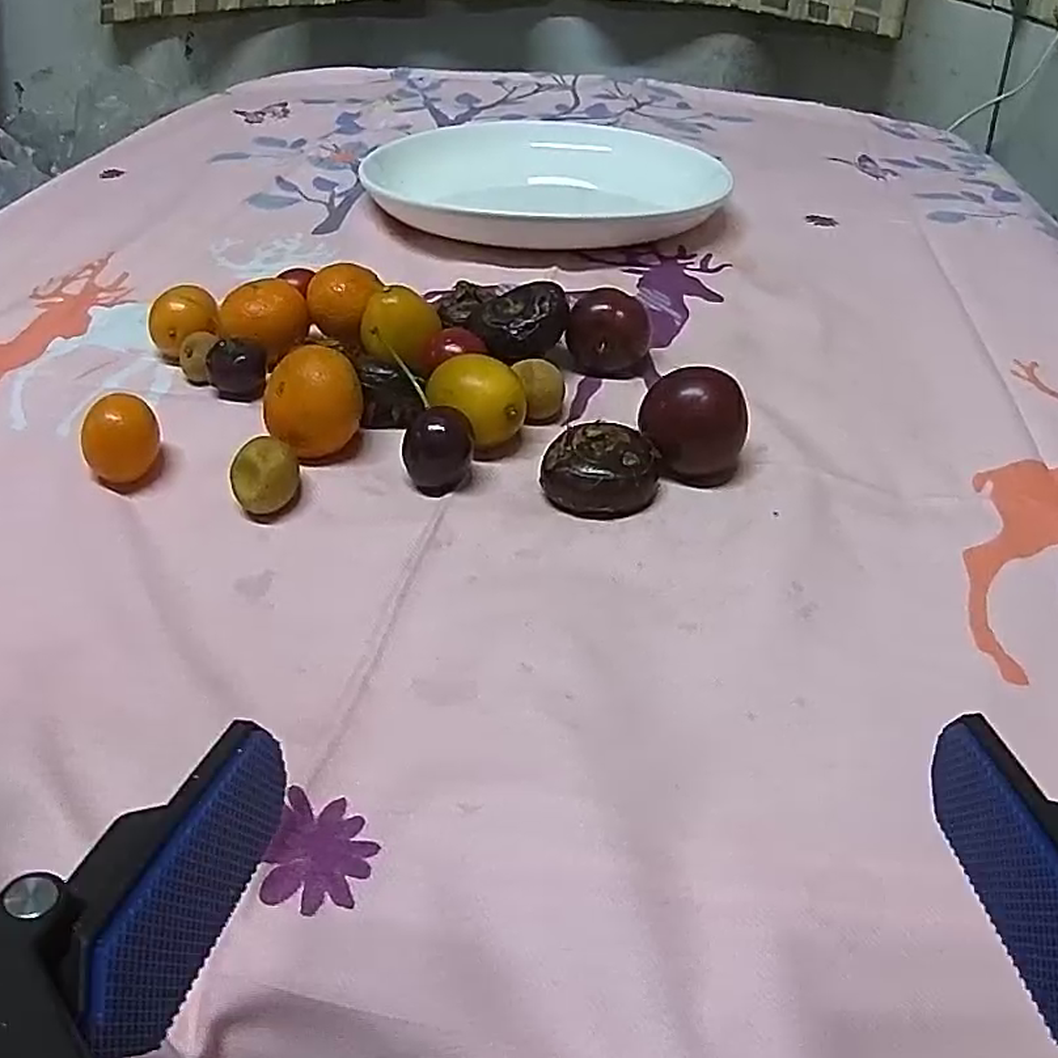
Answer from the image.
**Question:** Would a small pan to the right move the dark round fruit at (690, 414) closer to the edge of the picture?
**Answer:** no

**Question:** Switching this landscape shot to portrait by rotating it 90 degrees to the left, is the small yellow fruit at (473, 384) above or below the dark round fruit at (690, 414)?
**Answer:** below

